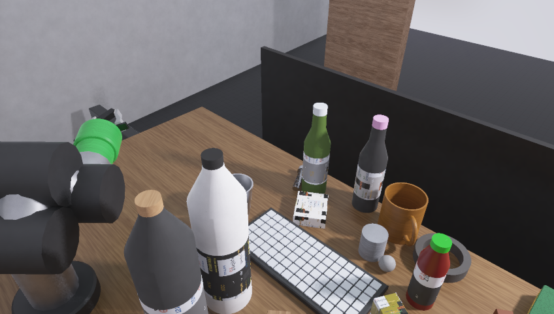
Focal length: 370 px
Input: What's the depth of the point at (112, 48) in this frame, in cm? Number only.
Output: 263.4
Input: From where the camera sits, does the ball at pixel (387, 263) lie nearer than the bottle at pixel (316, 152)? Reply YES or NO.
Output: YES.
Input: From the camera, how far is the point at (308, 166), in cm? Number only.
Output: 85.4
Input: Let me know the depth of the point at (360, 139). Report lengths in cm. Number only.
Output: 122.8
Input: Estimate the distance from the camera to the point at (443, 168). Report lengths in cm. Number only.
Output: 106.3
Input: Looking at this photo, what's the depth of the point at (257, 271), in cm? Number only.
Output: 72.6
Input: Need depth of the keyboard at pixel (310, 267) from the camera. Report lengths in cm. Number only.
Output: 71.4
